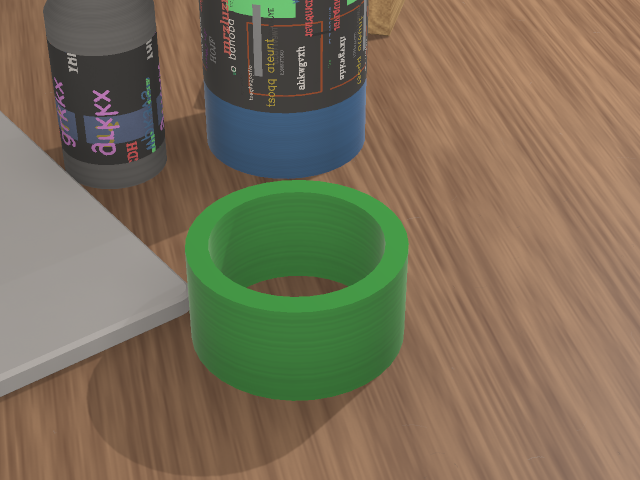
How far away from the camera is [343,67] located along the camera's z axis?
0.64 m

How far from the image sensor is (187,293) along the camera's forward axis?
573 mm

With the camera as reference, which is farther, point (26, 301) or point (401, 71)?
point (401, 71)

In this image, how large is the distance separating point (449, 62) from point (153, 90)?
8.31 inches

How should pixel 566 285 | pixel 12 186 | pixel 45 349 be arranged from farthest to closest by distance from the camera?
1. pixel 12 186
2. pixel 566 285
3. pixel 45 349

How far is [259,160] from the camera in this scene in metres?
0.67

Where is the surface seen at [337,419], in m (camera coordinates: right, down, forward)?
(0.007, 0.074, 0.523)

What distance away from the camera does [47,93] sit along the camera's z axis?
0.74 metres

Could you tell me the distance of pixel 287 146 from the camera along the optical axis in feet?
2.16

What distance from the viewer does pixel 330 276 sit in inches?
23.54

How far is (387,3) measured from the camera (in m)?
0.79

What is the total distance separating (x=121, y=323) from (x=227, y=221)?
0.212 feet

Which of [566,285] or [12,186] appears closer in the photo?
[566,285]

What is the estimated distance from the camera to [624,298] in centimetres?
58.8

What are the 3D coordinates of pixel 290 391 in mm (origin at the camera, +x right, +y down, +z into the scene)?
(-12, 63, 529)

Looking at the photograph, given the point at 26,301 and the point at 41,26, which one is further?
the point at 41,26

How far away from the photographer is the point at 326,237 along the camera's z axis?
58.6cm

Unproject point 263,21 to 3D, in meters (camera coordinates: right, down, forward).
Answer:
(-0.028, -0.106, 0.616)

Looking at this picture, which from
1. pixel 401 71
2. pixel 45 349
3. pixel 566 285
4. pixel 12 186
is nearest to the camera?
pixel 45 349

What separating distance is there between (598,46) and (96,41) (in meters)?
0.34

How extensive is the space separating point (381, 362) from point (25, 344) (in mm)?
153

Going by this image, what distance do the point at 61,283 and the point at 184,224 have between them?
0.08m

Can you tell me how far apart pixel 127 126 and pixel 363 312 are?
7.57 inches
